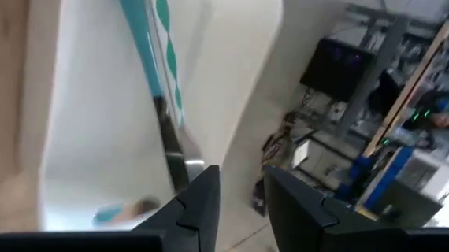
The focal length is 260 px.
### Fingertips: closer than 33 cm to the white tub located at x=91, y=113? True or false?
True

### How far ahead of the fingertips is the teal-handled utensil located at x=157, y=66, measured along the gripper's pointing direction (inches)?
Around 3.6 in

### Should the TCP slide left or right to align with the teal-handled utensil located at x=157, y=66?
Left

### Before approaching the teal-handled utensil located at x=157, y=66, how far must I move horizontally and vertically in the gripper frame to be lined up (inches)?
Left: 2.2 in, then up: 1.4 in

